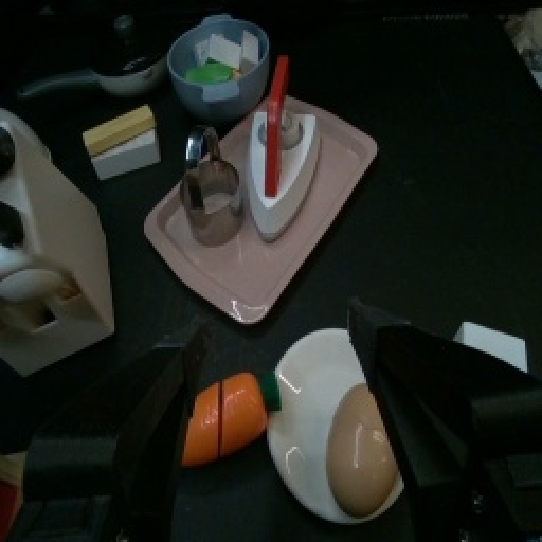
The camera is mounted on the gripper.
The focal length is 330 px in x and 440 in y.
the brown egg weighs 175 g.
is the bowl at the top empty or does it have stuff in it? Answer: it has a few small things in it.
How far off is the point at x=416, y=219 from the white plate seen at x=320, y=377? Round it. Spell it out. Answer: Seventeen centimetres
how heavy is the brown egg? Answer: 175 g
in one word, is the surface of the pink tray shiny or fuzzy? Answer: shiny
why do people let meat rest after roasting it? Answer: resting helps the meat hold on to its juices when you cut it.
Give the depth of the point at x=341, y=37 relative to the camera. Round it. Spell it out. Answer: Fifty-one centimetres
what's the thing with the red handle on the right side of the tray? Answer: a toy iron
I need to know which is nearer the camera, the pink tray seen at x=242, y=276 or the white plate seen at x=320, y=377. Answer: The white plate
